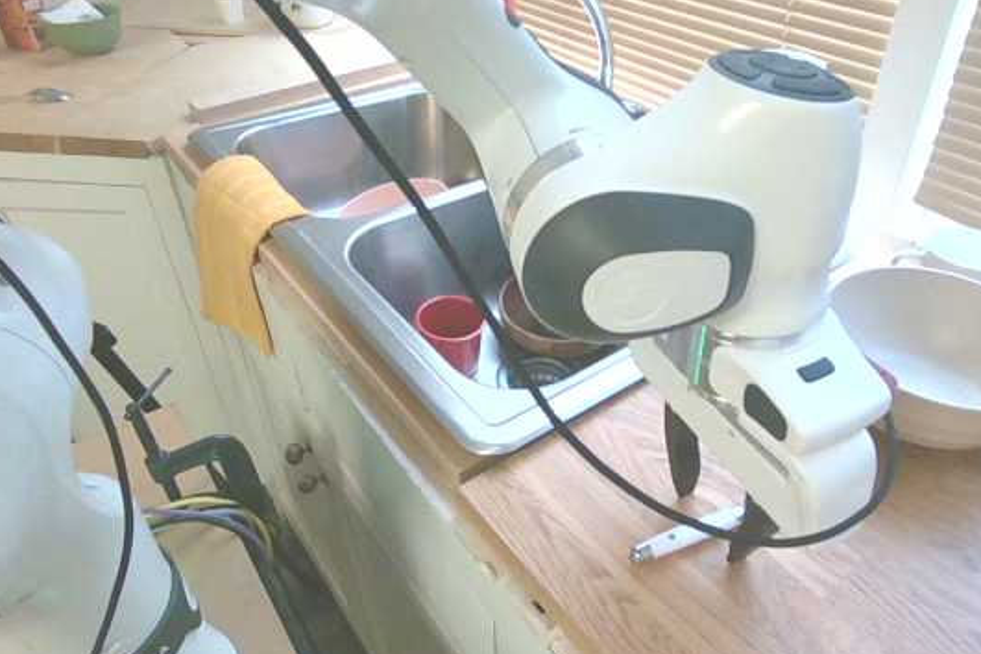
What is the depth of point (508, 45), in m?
0.38
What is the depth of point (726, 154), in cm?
32.4
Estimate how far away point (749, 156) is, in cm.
32.4
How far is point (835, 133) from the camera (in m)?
0.32
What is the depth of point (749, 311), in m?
0.38
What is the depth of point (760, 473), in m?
0.43
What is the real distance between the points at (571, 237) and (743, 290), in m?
0.09
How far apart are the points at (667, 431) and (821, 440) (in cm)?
18.5
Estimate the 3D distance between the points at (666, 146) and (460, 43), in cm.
12.3
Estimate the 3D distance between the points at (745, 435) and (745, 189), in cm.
17.0
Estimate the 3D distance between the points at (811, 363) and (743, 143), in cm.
13.3
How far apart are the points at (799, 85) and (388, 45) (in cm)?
19.8
